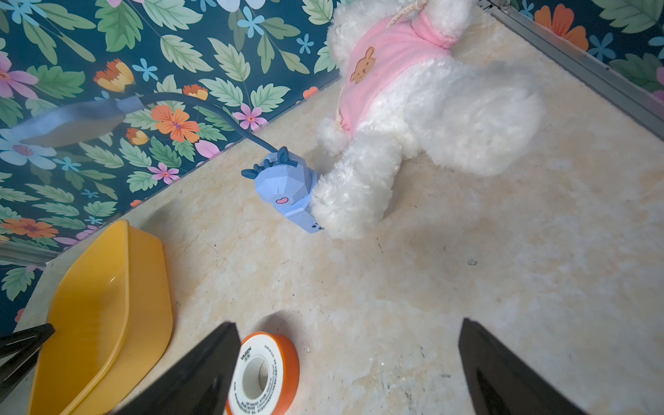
1. From the camera's view, which side of the white VASEN tape roll, right or left, is farther from the gripper?
Left
2. In the camera view, does sliding the white VASEN tape roll toward the white plush bear mean moving it right or left?
Right
3. If the gripper and the white plush bear were listed in the camera's left-to-right order, would the white plush bear come first?
No
